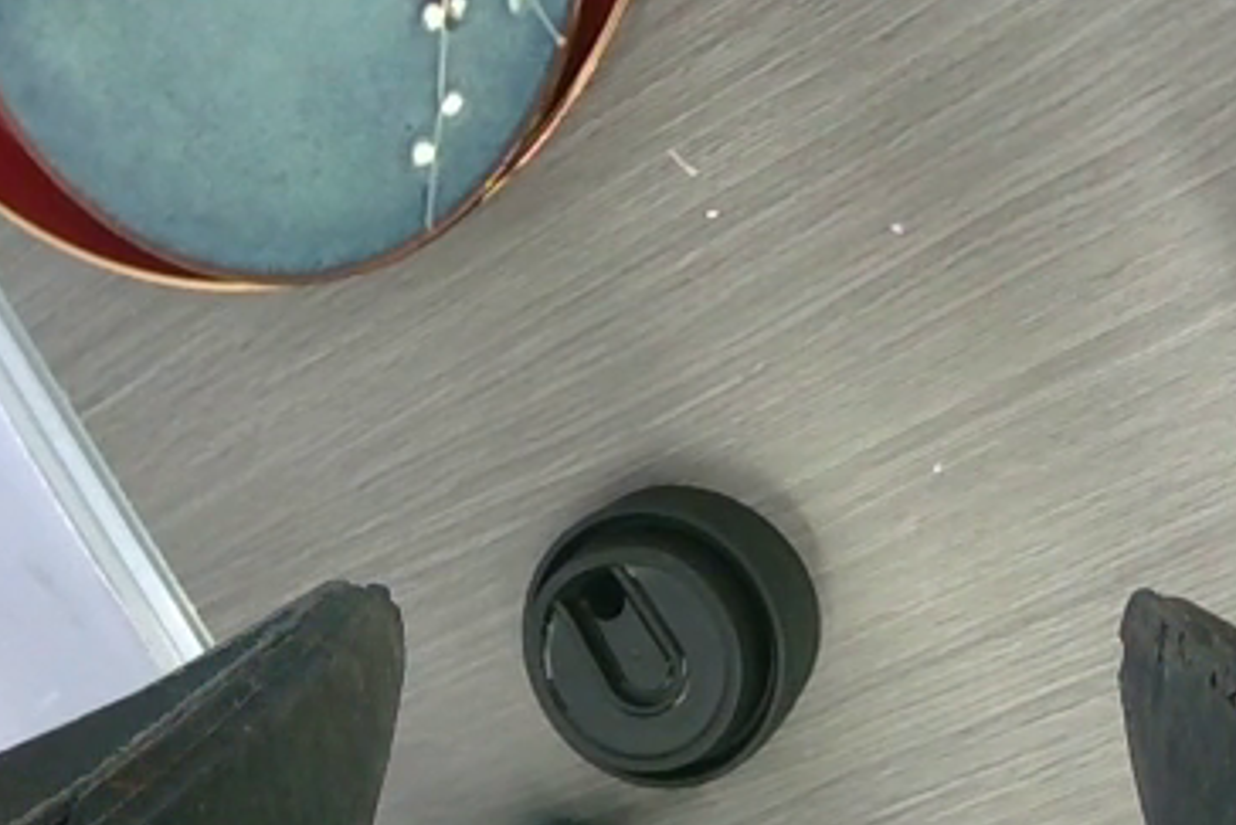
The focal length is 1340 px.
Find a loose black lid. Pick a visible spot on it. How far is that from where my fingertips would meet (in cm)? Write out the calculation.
Where the fingertips would meet: at (757, 609), depth ~ 14.9 cm
Loose black lid: at (670, 636), depth ~ 39.3 cm
Forward = object depth - fingertip depth = 39.3 - 14.9 = 24.4 cm
Right of the fingertips ~ -3.1 cm
Down from the fingertips ~ 3.8 cm
Straight-line distance = sqrt(forward**2 + right**2 + down**2) = sqrt(24.4**2 + (-3.1)**2 + 3.8**2) = 24.9 cm
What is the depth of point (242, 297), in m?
0.444
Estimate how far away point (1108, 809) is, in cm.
42.3
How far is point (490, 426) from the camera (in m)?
0.437
